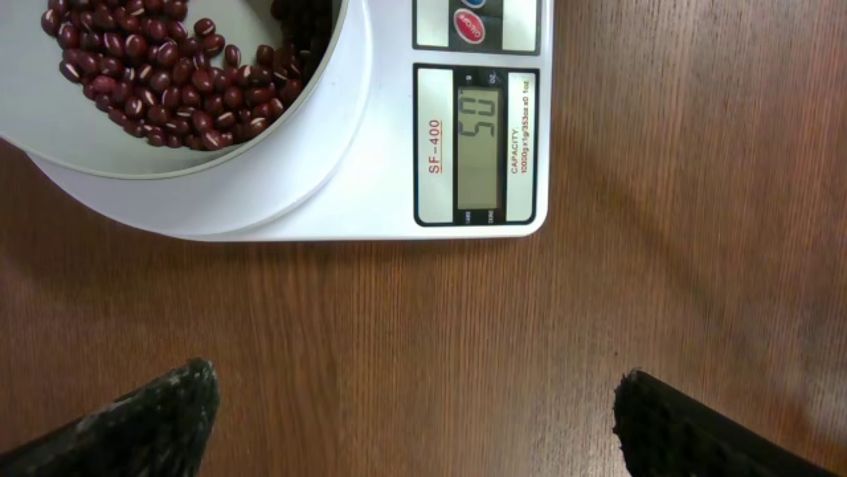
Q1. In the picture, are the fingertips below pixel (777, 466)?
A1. No

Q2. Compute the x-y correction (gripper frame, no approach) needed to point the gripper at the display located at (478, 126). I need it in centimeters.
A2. 2.4 centimeters right; 3.4 centimeters up

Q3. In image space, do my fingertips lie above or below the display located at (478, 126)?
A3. Below

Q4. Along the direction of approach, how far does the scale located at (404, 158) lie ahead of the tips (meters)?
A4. About 0.109 meters

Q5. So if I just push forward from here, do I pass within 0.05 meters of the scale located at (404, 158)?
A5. Yes

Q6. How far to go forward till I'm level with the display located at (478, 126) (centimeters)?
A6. About 12.0 centimeters

